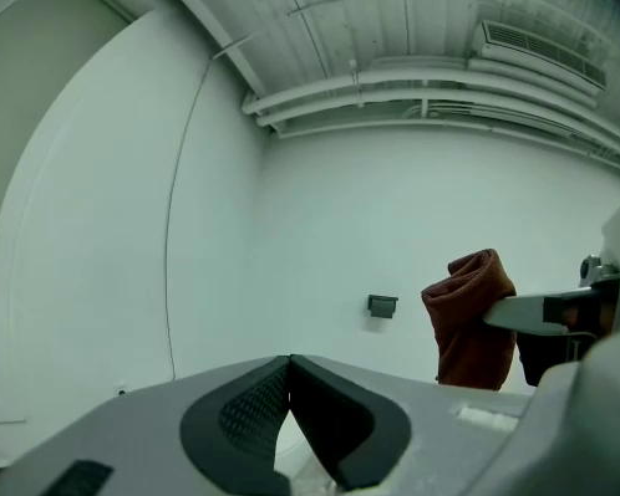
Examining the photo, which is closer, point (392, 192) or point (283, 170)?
point (392, 192)

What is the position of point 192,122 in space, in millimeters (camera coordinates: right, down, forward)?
(-741, -838, 967)

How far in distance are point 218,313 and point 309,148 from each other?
160.8 cm

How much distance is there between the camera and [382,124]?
146.2 centimetres

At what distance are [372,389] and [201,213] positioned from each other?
4.303ft

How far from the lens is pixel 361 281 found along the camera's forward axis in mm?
1244

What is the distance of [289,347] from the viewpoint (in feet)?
4.187

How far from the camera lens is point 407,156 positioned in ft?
4.385

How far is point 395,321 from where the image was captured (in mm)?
1123

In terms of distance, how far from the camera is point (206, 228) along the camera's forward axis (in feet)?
3.770

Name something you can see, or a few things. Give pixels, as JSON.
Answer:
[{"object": "cloth", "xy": [469, 320]}]

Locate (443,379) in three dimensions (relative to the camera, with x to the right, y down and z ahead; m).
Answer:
(0.138, 0.129, 0.144)

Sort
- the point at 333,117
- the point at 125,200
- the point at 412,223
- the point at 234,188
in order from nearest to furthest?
the point at 125,200 < the point at 412,223 < the point at 234,188 < the point at 333,117

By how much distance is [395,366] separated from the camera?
1049 millimetres

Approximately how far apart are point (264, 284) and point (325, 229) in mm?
647

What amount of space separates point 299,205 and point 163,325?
50.41 inches

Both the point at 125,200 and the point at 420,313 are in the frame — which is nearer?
the point at 125,200

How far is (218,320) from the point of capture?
1.230 meters
